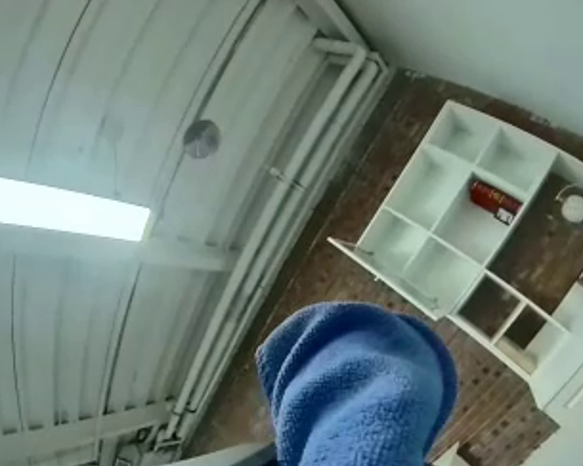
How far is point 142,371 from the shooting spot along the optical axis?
238.7cm

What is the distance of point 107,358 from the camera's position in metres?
2.044

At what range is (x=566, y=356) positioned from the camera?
31.73 inches

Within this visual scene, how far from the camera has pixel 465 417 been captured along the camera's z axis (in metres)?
1.326

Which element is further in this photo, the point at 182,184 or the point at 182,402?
the point at 182,402

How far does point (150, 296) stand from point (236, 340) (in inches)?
32.68

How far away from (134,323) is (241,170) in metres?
1.482

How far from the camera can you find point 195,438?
2723mm

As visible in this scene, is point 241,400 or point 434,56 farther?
point 241,400

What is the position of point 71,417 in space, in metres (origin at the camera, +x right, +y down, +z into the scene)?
(-2.097, 1.566, 1.968)

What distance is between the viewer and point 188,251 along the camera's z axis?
2.074 meters

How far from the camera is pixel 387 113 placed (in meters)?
2.143

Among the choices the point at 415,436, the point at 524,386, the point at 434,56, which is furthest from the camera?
the point at 434,56

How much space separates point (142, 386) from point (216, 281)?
1.366 m

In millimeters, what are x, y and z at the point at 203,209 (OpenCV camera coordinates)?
(-649, -189, 2160)

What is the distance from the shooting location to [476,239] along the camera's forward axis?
1.500m

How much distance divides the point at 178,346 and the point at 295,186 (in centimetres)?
186.2
